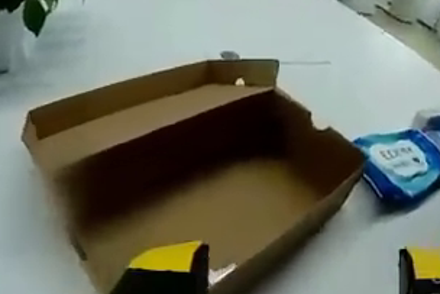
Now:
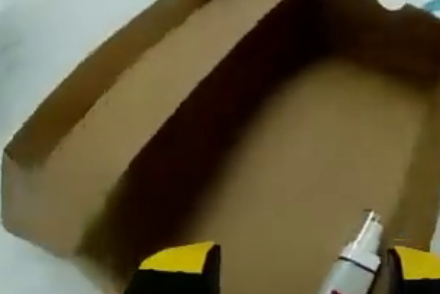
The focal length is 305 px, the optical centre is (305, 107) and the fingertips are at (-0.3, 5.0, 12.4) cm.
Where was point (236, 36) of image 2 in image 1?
[197, 111]
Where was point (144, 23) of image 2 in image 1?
[155, 80]
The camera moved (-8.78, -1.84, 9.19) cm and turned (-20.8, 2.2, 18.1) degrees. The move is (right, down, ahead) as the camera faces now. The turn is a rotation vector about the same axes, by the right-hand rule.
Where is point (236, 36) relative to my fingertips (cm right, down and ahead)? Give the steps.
Match in image 1: (197, 111)
Lens distortion: small
Corrected for the turn = (197, 111) rotated by (20.8, -2.2, -18.1) degrees = (168, 36)
Parallax in x = 168 - 236 = -68 px
Pixels from centre = 168 - 305 = -137 px
Depth = (focal length * move right - pixels from centre * move ahead) / parallax = (305 * (-8.78) - (-137) * 9.19) / (-68) = (-2677.9 - (-1259.03)) / (-68) = -1418.87 / (-68) = 20.9 cm
Right of the camera ≈ -4.9 cm
Down from the camera ≈ -5.0 cm
From the fingertips = (right, down, depth) - fingertips = (-4.9, -5.0, 20.9) - (-0.3, 5.0, 12.4) = (-4.6, -10.0, 8.5) cm
Between the fingers? no
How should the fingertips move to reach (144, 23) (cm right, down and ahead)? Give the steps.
Match in image 1: (155, 80)
Lens distortion: too large to triangulate
Depth by eye ≈ 28.0 cm
Right of the camera ≈ -17.0 cm
Down from the camera ≈ -8.8 cm
From the fingertips = (right, down, depth) - fingertips = (-17.0, -8.8, 28.0) - (-0.3, 5.0, 12.4) = (-16.7, -13.8, 15.6) cm
Between the fingers? no
